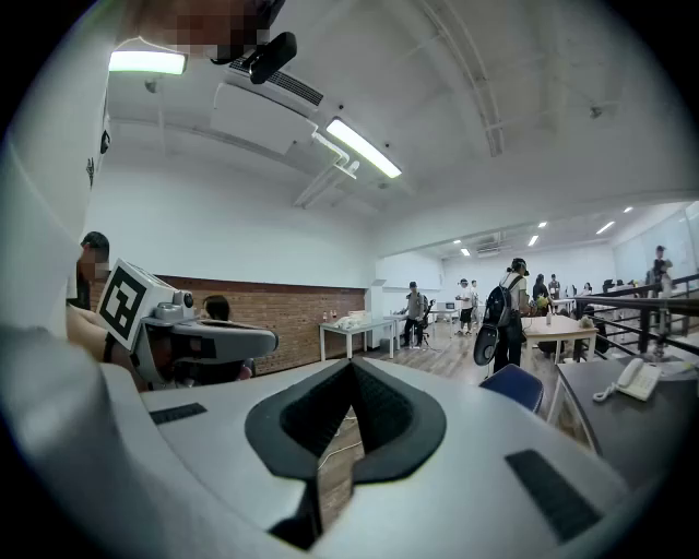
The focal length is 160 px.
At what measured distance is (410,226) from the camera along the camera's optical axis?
311.9 centimetres

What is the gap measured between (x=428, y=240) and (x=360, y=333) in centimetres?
240.6

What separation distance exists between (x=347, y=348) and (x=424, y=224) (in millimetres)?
2590

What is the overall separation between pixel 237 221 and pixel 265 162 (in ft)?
3.305

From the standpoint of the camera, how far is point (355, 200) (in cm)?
323.4

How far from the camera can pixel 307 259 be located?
2741 millimetres

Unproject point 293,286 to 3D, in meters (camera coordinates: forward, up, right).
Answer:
(2.634, -0.147, -0.956)

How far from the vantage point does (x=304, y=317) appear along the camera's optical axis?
2.705 meters

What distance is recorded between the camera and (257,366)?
2.072 m

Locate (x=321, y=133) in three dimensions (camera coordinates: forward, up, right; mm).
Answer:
(1718, 1876, -381)

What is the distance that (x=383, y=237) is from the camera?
11.728 feet

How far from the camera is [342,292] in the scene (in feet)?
10.964

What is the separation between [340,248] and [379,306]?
1.621 m

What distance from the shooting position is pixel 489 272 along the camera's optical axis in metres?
5.200

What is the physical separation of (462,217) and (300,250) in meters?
2.805

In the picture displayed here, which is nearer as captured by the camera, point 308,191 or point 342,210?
point 308,191

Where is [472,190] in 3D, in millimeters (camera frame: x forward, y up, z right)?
(2229, 1487, 2065)

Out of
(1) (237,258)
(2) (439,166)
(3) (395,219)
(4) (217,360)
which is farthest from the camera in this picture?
(3) (395,219)

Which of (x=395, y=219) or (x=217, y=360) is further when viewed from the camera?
(x=395, y=219)

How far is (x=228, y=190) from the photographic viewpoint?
75.04 inches

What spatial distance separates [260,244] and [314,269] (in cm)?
97.3

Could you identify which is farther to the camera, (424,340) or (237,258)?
(424,340)

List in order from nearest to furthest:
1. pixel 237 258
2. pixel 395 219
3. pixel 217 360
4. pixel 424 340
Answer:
pixel 217 360
pixel 237 258
pixel 395 219
pixel 424 340
